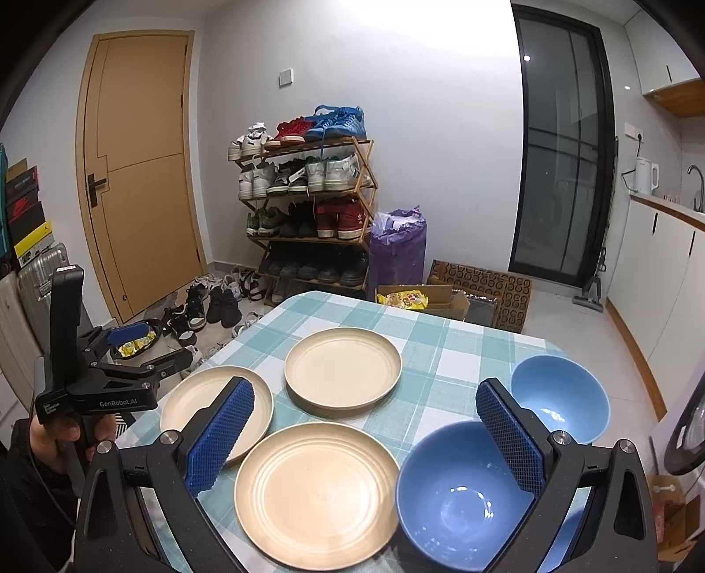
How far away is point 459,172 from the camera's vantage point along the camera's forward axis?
1.026 m

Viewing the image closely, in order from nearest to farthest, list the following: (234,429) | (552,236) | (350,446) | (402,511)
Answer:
(234,429) < (402,511) < (350,446) < (552,236)

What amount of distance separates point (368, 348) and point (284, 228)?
901 mm

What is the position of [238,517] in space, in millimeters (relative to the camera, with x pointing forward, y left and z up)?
(203, 139, -233)

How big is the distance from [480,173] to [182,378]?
1560 millimetres

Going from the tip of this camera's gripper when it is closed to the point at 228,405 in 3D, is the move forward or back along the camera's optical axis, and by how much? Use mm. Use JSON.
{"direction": "back", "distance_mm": 43}

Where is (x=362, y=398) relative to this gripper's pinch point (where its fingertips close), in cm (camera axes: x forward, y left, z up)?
(27.9, 0.5, -11.0)

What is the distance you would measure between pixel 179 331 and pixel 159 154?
132.4cm

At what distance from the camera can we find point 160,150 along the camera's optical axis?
128.9cm

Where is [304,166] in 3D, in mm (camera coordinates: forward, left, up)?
(1119, 283, 644)

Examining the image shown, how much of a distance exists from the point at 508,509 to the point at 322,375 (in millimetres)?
355

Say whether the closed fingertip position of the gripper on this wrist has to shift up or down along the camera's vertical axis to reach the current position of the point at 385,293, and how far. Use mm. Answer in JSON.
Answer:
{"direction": "up", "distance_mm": 81}

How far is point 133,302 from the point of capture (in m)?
1.427

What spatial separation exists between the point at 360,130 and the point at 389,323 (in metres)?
0.868

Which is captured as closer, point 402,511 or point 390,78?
point 402,511

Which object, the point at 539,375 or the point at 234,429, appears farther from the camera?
the point at 539,375

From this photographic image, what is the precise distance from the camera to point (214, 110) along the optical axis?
134.5cm

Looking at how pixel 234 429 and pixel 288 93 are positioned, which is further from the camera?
pixel 288 93

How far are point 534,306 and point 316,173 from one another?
4.845 ft

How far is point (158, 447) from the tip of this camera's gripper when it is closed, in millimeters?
98

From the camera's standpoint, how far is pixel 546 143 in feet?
4.007

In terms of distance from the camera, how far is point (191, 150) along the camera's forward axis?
4.999 feet

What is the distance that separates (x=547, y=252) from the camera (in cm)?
157.5

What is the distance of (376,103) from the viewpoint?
100.3cm

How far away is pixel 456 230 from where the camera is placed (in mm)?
1161

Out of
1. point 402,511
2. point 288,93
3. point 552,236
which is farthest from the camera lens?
point 552,236

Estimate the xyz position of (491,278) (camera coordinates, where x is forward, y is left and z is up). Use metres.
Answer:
(1.142, -0.575, 0.120)
